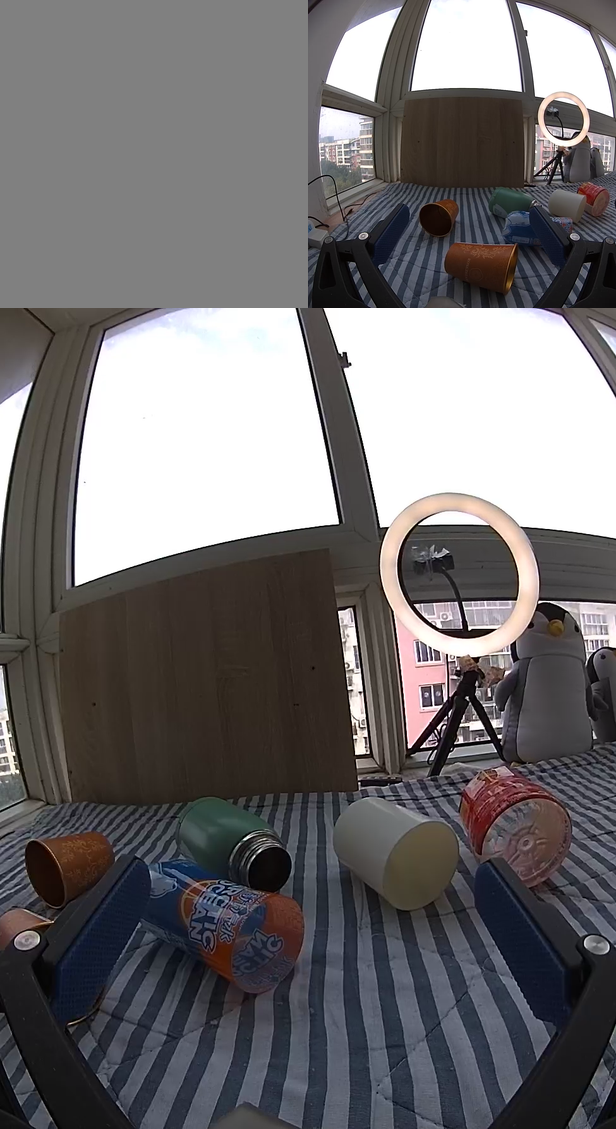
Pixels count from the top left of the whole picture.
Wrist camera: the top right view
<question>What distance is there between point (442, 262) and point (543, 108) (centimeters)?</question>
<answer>Straight line: 69.5 centimeters.</answer>
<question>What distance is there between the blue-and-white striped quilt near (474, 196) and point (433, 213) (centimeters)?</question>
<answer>Straight line: 23.1 centimeters.</answer>
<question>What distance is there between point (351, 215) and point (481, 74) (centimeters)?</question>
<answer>Straight line: 81.7 centimeters.</answer>
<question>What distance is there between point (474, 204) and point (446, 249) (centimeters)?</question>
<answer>Straight line: 22.4 centimeters.</answer>
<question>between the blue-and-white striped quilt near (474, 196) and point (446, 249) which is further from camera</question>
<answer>The blue-and-white striped quilt near (474, 196), it's more distant.</answer>
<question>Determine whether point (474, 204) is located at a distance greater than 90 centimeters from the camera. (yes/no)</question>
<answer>No.</answer>
